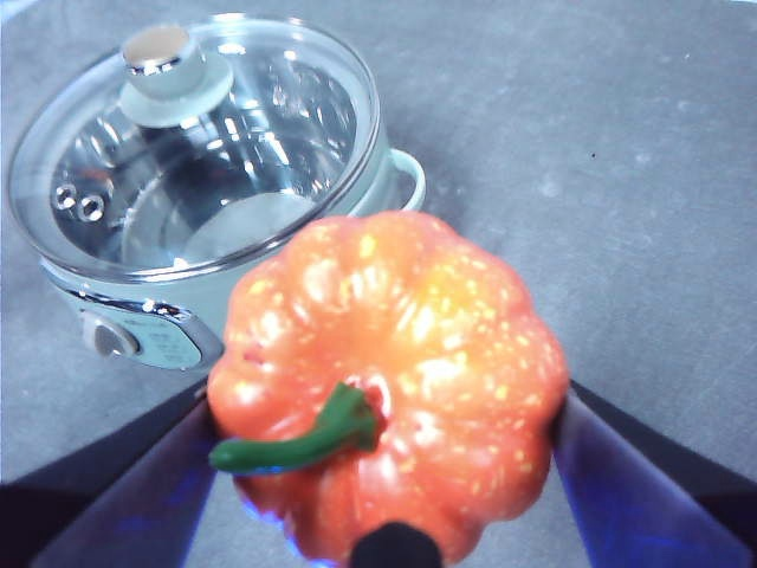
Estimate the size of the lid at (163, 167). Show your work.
Actual span ≈ 23.8 cm
Edge pixels: (41, 251), (346, 45)
Span in pixels = √((346 - 41)² + (251 - 45)²) = 368 px
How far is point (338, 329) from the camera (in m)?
0.100
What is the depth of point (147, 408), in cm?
39.1
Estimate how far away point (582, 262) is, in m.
0.424
